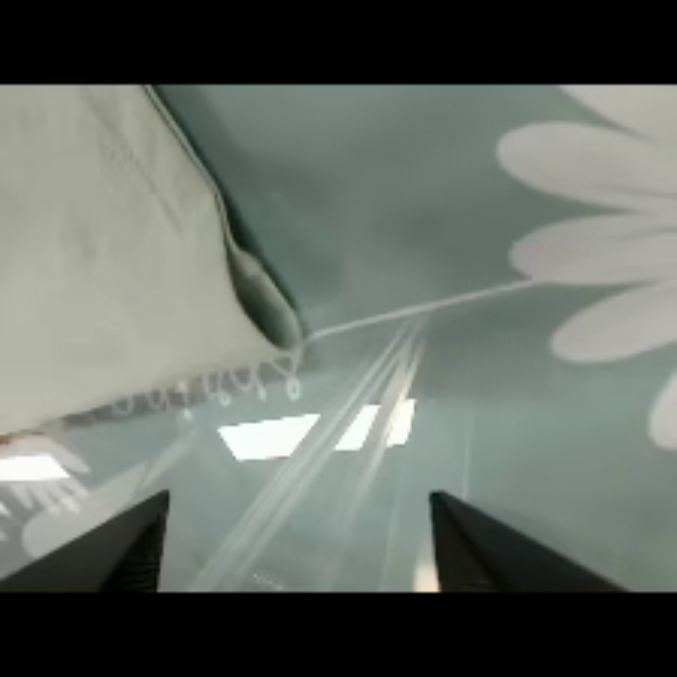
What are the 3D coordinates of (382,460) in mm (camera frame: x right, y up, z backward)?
(28, -27, -220)

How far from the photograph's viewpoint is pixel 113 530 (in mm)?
164

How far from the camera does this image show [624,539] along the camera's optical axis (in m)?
0.190

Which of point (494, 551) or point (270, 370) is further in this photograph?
point (270, 370)

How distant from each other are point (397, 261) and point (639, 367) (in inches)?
2.36

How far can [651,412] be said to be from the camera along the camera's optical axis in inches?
6.33

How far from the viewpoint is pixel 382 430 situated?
211mm

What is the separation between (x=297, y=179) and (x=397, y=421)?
77 millimetres

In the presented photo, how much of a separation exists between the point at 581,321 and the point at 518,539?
0.051m

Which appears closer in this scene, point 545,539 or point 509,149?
point 509,149

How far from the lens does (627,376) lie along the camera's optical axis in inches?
6.23

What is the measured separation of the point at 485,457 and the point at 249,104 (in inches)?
4.47

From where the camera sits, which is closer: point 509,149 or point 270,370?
point 509,149

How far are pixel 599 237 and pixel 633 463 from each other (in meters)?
0.063

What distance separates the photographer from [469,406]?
7.39 inches

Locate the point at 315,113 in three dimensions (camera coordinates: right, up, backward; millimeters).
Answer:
(5, 59, -155)

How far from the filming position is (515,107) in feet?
0.440

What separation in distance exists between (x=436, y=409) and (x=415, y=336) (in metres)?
0.024

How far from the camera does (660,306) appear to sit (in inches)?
5.68

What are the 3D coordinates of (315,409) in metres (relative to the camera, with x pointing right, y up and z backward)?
(0.007, -0.011, -0.220)

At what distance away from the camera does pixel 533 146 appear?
0.137 metres
